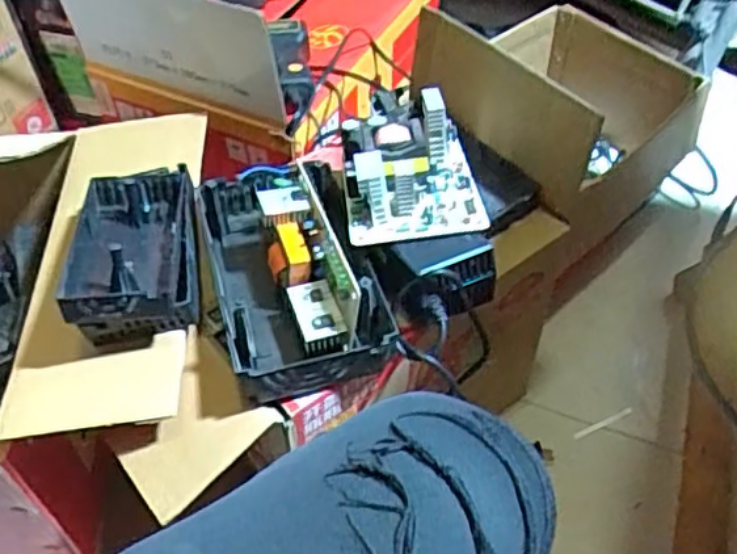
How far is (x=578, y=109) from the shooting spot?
0.631 metres

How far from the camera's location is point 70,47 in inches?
39.93

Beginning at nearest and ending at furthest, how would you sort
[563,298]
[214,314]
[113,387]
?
[113,387], [214,314], [563,298]

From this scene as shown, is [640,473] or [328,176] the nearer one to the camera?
[328,176]

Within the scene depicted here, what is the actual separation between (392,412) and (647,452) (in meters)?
0.593

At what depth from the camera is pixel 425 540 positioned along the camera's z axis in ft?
1.044

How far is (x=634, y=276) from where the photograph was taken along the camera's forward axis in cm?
101.8

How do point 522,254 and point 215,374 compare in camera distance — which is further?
point 522,254

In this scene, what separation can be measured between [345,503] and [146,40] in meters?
0.667

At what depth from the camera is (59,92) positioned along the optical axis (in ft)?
3.402

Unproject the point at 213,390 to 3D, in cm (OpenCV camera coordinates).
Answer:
(-12.1, 8.8, 60.0)

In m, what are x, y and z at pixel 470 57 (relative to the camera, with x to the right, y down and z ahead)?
(0.094, -0.202, 0.709)

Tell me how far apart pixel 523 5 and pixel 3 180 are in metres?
0.799

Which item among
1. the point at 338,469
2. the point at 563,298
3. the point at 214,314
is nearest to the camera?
the point at 338,469

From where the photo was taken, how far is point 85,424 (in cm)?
57.5

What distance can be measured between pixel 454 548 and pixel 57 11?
0.871 metres

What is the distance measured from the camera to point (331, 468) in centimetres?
34.5

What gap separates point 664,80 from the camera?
1041mm

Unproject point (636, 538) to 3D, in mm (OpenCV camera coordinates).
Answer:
(272, 265, 781)

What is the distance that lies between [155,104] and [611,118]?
64.7 centimetres

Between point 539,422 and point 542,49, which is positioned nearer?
point 539,422

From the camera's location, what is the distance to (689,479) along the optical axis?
0.751 meters

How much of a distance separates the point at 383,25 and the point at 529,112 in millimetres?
319
